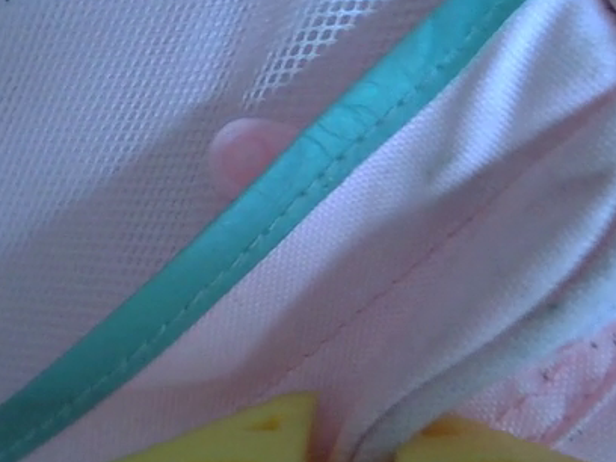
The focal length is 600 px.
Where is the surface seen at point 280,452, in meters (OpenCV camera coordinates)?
(-0.003, 0.027, 0.073)

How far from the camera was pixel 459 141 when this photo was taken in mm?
93

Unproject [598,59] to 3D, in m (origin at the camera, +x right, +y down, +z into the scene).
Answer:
(0.044, -0.026, 0.086)

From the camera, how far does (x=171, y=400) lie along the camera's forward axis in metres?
0.102

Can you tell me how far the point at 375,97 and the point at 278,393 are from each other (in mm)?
50

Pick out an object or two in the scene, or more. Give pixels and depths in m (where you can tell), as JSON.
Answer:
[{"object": "teal-edged mesh pocket", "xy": [86, 95]}, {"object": "pink fabric", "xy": [495, 156], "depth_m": 0.092}]

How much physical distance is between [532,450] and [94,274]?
0.253 ft

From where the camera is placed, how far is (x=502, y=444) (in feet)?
0.240

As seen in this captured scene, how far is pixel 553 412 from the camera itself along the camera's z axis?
88 millimetres

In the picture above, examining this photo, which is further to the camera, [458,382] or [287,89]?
[287,89]

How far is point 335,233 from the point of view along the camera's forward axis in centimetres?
9.7

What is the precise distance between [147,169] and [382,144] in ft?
0.139

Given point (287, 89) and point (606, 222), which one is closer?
point (606, 222)

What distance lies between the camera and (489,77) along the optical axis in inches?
3.64

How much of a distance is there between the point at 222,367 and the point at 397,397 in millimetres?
35

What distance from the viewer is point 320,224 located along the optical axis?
9.8 cm

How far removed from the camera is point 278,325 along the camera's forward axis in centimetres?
10.0
